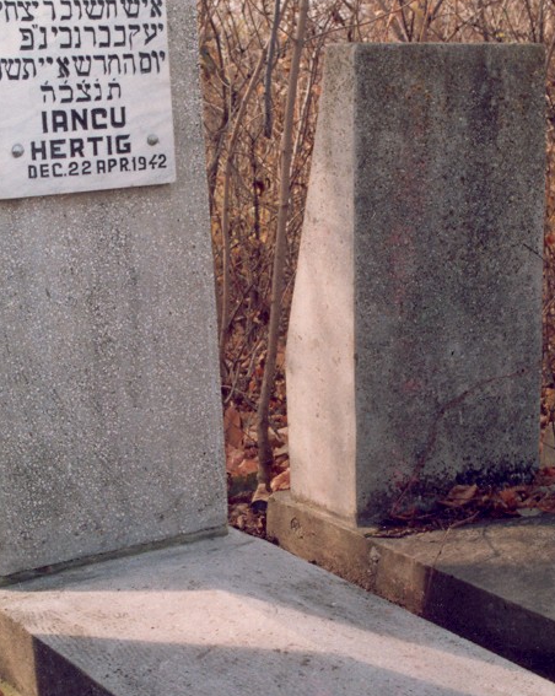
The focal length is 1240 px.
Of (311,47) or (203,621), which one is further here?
(311,47)

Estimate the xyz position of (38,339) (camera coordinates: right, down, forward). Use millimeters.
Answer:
(-660, -24, 3425)

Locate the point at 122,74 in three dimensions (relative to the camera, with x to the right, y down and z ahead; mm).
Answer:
(-434, -765, 3448)

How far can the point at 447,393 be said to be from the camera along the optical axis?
3.97 meters

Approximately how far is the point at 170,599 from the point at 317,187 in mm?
1365

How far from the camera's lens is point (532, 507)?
4002 mm

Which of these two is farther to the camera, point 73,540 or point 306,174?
point 306,174

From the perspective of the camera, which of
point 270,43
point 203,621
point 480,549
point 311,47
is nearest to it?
point 203,621

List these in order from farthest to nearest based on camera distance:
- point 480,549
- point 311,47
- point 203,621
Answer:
point 311,47 → point 480,549 → point 203,621

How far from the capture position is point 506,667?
2.97 meters

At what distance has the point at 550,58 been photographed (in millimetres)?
5155

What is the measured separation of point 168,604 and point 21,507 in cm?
54

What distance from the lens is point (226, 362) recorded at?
5570 millimetres

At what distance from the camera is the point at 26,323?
3.40 metres

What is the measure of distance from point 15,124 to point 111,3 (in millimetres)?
449

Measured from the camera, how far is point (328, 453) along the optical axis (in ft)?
13.1

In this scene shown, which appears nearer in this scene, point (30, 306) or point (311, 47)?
point (30, 306)

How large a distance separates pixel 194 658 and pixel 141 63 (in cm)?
163

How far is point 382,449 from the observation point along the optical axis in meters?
3.90

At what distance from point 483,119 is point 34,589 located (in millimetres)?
1960

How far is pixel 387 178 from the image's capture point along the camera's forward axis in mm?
3751

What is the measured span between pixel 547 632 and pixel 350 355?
1025mm

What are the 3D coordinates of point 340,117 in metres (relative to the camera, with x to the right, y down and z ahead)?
(0.19, -0.69, 3.72)
